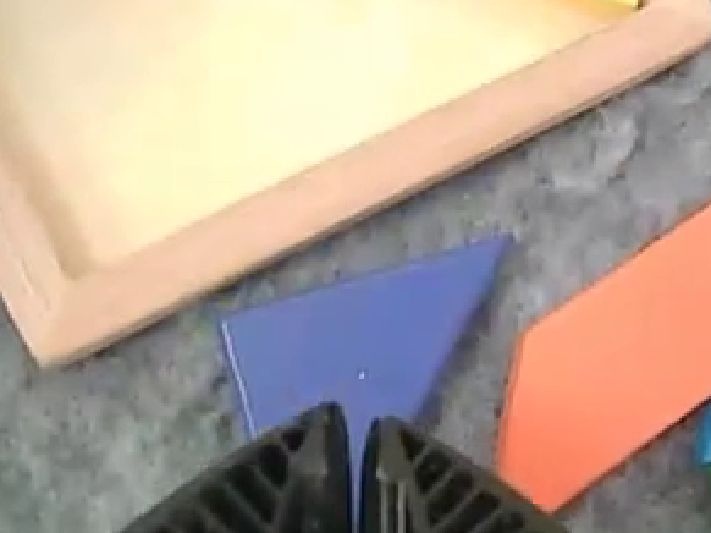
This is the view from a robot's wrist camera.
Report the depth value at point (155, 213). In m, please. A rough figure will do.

That's 0.17m.

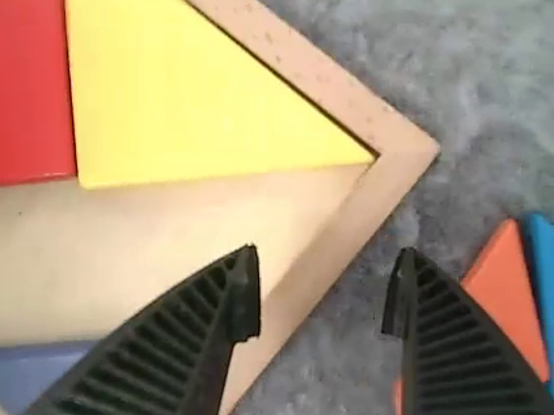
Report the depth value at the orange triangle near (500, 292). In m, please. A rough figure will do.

That's 0.13m.

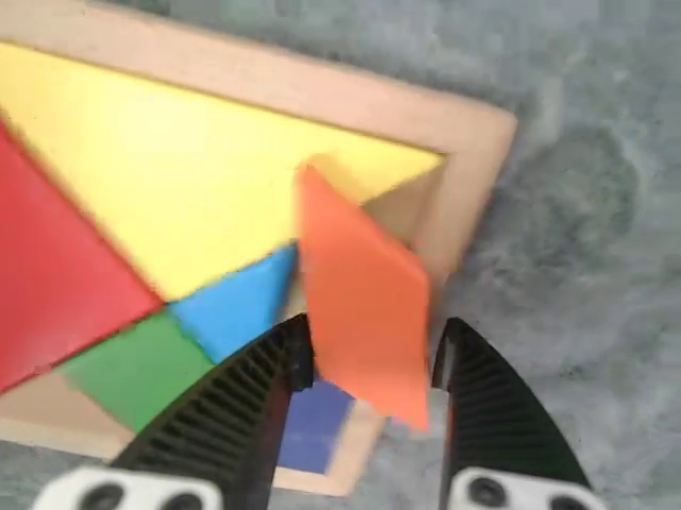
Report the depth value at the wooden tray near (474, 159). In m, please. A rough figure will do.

That's 0.10m.

